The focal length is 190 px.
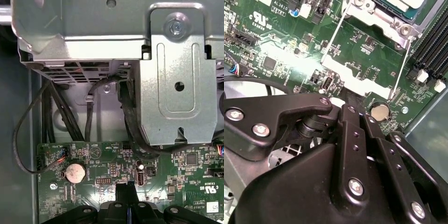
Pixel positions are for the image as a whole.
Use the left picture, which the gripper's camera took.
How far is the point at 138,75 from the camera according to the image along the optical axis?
117 mm

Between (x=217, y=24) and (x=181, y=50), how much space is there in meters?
0.028

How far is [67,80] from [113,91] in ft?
0.173

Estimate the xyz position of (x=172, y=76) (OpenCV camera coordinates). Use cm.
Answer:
(3.7, -2.2, 11.3)

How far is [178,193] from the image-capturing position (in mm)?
195

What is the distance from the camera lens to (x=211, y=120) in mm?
113

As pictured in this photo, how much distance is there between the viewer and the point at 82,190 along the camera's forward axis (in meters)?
0.192

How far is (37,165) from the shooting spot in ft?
0.619

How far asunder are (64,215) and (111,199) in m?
0.109

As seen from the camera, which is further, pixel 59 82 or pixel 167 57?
pixel 59 82

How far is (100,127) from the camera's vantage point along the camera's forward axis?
20.8 centimetres

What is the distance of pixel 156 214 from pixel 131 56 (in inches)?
3.59

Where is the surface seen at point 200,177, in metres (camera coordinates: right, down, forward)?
(0.095, 0.070, 0.195)

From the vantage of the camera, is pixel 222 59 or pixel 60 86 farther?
pixel 60 86

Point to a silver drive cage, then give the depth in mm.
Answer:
(177, 79), 113 mm

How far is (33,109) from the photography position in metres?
0.190

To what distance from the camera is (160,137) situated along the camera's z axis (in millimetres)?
112

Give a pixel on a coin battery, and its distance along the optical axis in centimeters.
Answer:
(74, 172), 18.6 centimeters

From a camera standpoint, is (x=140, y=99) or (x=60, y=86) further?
(x=60, y=86)
